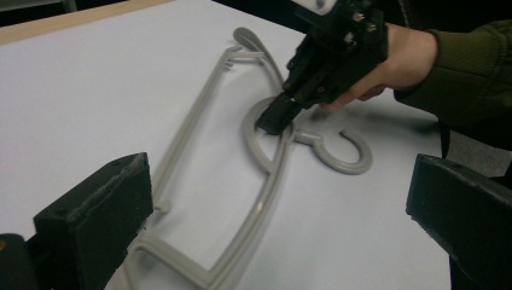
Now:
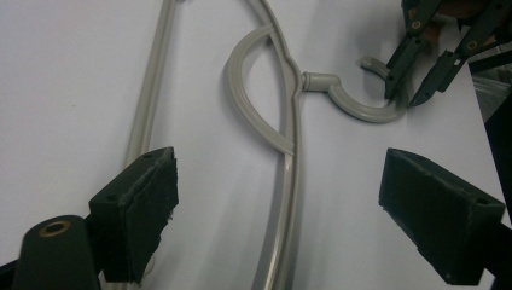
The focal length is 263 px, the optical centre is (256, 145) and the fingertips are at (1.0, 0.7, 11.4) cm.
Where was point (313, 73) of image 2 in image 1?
[304, 130]
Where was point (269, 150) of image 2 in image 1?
[261, 173]
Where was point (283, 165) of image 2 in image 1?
[267, 181]
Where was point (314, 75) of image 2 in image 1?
[304, 132]
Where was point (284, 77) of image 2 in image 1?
[283, 130]
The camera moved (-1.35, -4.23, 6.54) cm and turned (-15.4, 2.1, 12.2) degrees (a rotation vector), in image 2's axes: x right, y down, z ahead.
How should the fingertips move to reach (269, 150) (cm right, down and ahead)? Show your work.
Match in image 1: (261, 173)
Lens distortion: small
Corrected for the turn = (261, 173) rotated by (15.4, -2.1, -12.2) degrees = (250, 102)
Disparity in y = 102 - 150 = -48 px
Pixels from centre = 102 - 145 = -43 px
Depth = (focal length × move down - pixels from centre × move ahead) / disparity = (263 × (-4.23) - (-43) × 6.54) / (-48) = (-1112.49 - (-281.22)) / (-48) = -831.27 / (-48) = 17.3 cm
Right of the camera = (x - centre x) × depth / focal length = (269 - 256) × 17.3 / 263 = 0.9 cm
Down from the camera = (y - centre y) × depth / focal length = (150 - 145) × 17.3 / 263 = 0.3 cm
Offset = (right, down, depth) - fingertips = (0.9, 0.3, 17.3) - (1.0, 0.7, 11.4) = (-0.1, -0.4, 5.9) cm
Would the fingertips close on that exact spot? no
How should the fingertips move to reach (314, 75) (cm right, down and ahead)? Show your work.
Match in image 1: (304, 132)
Lens distortion: small
Corrected for the turn = (304, 132) rotated by (15.4, -2.1, -12.2) degrees = (285, 50)
Disparity in x = 285 - 314 = -29 px
Pixels from centre = 285 - 256 = 29 px
Depth = (focal length × move right - pixels from centre × move ahead) / disparity = (263 × (-1.35) - 29 × 6.54) / (-29) = (-355.05 - 189.66) / (-29) = -544.71 / (-29) = 18.8 cm
Right of the camera = (x - centre x) × depth / focal length = (314 - 256) × 18.8 / 263 = 4.1 cm
Down from the camera = (y - centre y) × depth / focal length = (75 - 145) × 18.8 / 263 = -5.0 cm
Offset = (right, down, depth) - fingertips = (4.1, -5.0, 18.8) - (1.0, 0.7, 11.4) = (3.1, -5.7, 7.4) cm
Would the fingertips close on that exact spot? no
